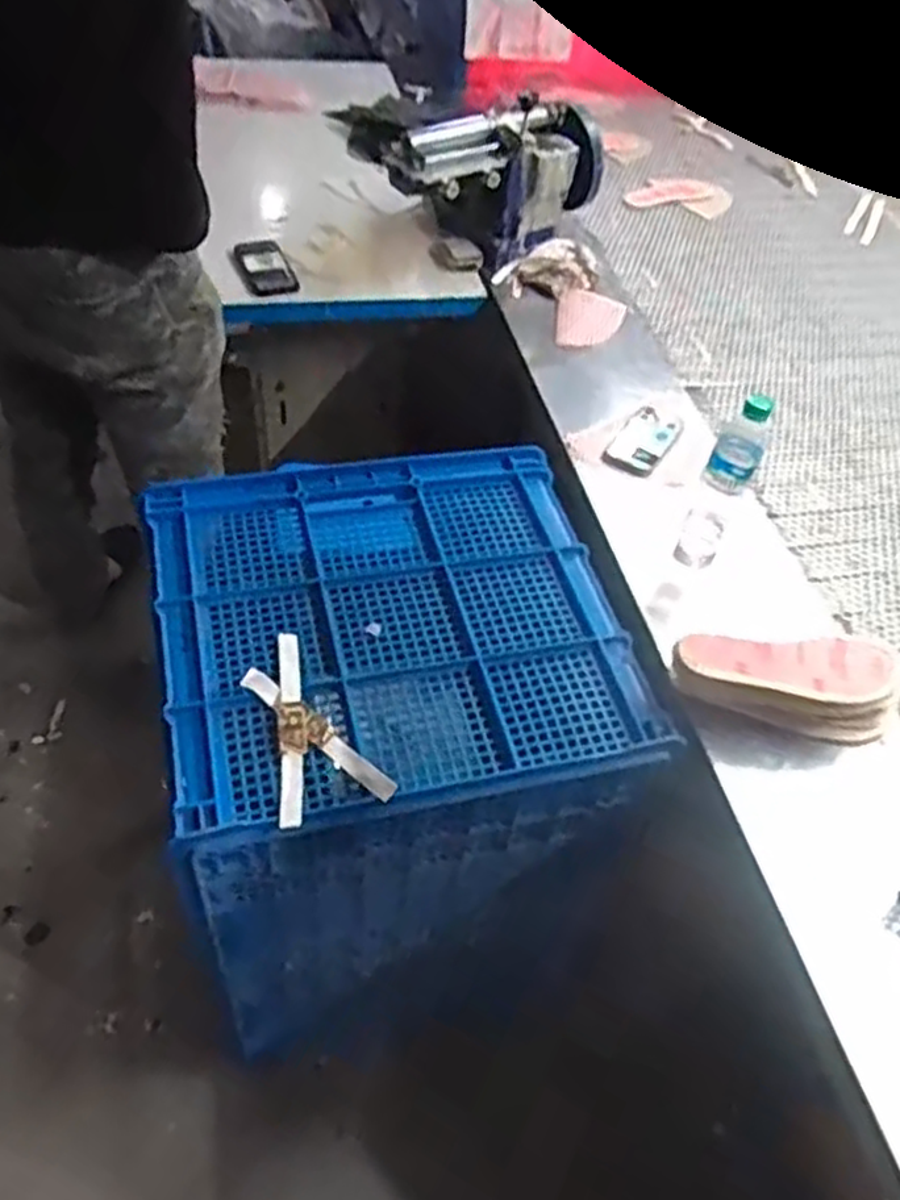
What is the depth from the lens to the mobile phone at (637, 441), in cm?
132.6
